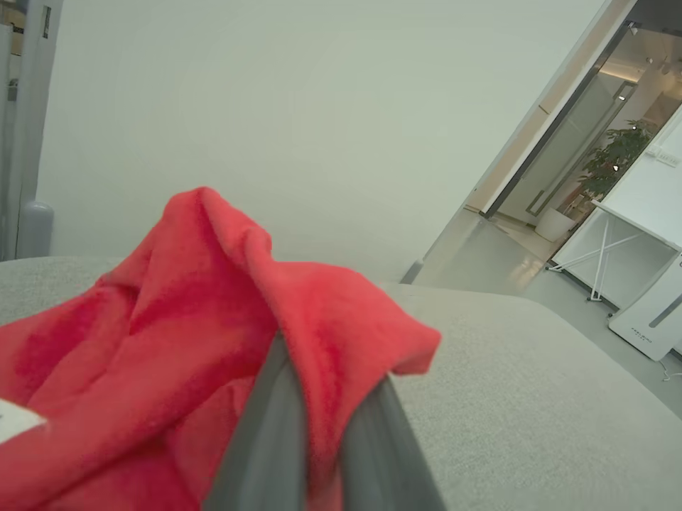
In the real scene, point column 609, row 201 and point column 594, row 243 are separated by 14.9 in, point to point.
The camera is separated from point column 270, row 155 by 24.2 in.
Point column 186, row 145 has a depth from the camera of 20.8 in.
Looking through the camera, point column 618, row 106 is about 152.3 in away.
In this image, the depth of point column 538, row 397 is roughly 17.4 in.
Point column 482, row 482 sits 11.0 in from the camera.
